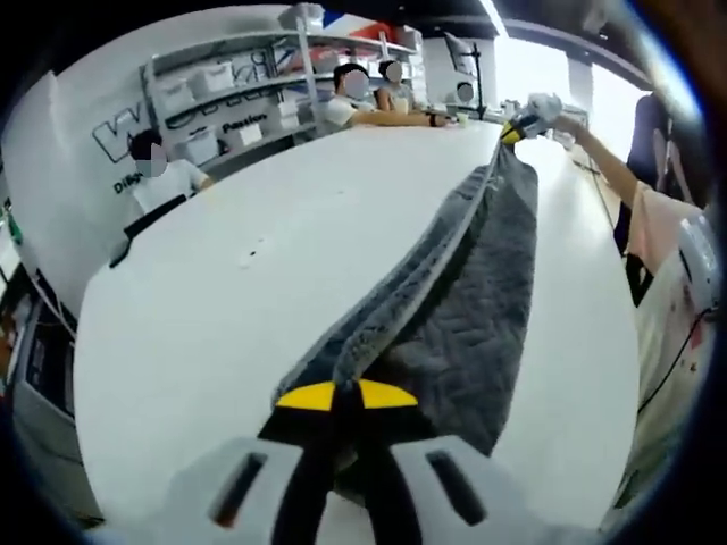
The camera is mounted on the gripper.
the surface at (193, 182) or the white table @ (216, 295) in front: The white table @ (216, 295)
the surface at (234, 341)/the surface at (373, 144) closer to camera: The surface at (234, 341)
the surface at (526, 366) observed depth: 17cm
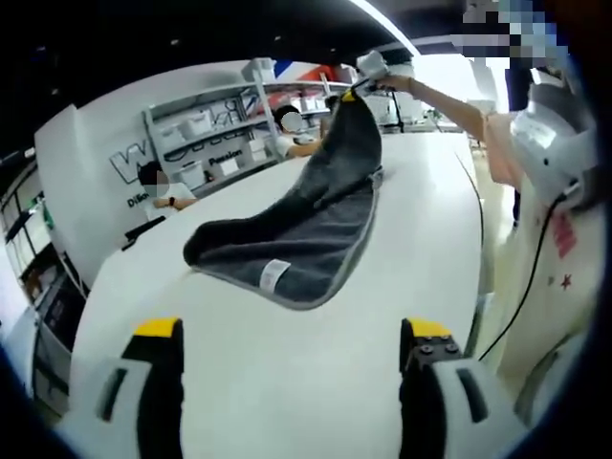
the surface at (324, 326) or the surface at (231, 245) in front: The surface at (324, 326)
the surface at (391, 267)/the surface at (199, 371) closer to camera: The surface at (199, 371)
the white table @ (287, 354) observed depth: 17cm
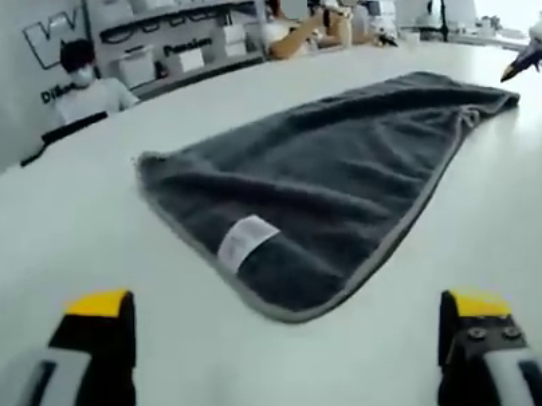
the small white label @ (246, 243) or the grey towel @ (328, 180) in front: The small white label
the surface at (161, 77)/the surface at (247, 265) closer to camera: The surface at (247, 265)
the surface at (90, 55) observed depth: 129cm
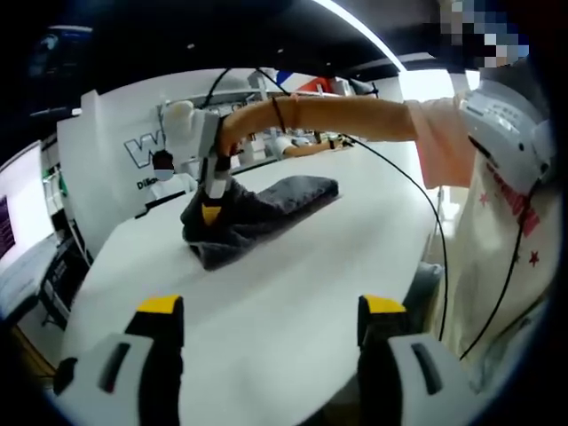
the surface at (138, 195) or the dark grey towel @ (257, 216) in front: The dark grey towel @ (257, 216)
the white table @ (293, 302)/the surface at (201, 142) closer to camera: The white table @ (293, 302)
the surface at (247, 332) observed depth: 15cm
